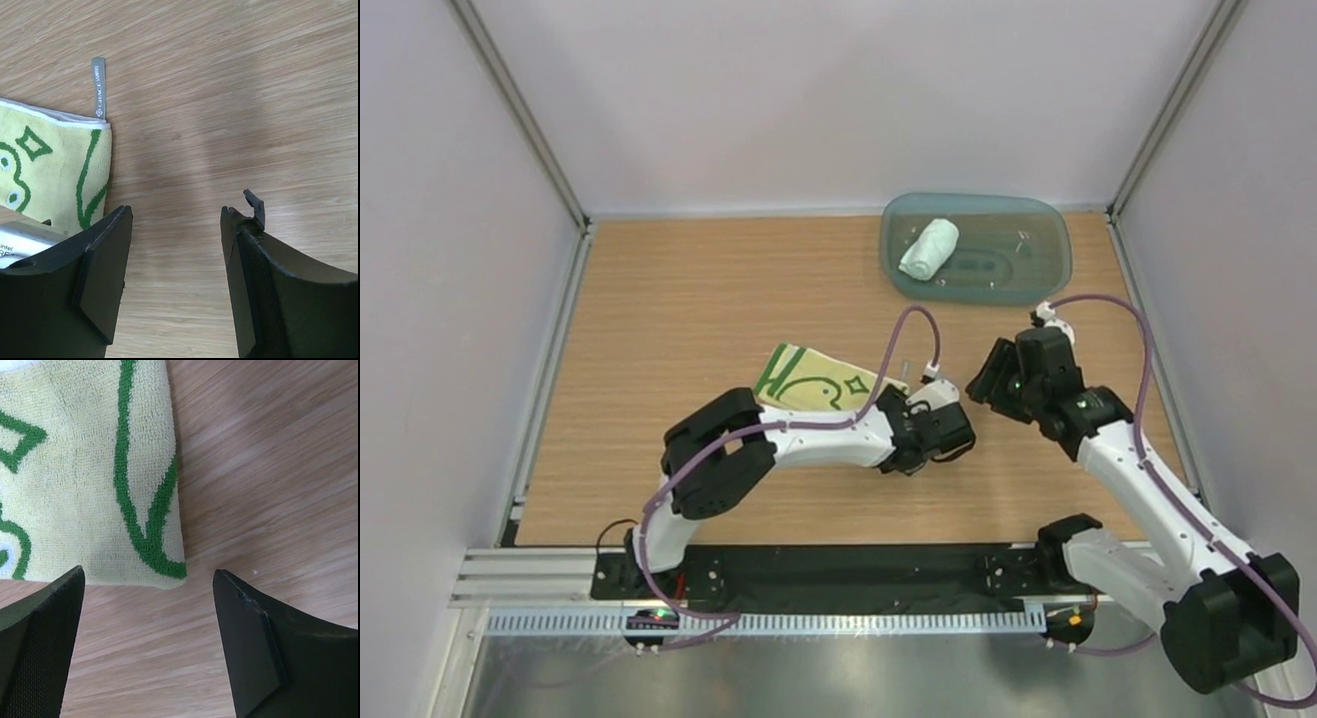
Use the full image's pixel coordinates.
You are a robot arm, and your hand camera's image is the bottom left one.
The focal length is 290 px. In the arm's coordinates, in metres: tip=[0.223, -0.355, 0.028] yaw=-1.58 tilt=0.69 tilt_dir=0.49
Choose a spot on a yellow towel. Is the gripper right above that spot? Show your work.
Yellow towel: pixel (30, 472)
Where the gripper would land: (151, 576)
Offset right in the picture ≈ -0.070 m
Offset up in the picture ≈ 0.050 m
Picture right, in the arm's axes = (cos(yaw), sin(yaw)) = (cos(-1.58), sin(-1.58)) = (-0.009, -1.000)
Picture up, in the arm's axes = (-sin(yaw), cos(yaw)) = (1.000, -0.009)
Move = offset right · picture right + offset up · picture up = -0.070 · (-0.009, -1.000) + 0.050 · (1.000, -0.009) = (0.051, 0.070) m
Goal = tip + move = (0.223, -0.355) + (0.051, 0.070) = (0.274, -0.285) m
Length of the move = √(0.051² + 0.070²) = 0.087 m
Lined up (within 0.02 m)? 0.087 ≥ 0.02, so no
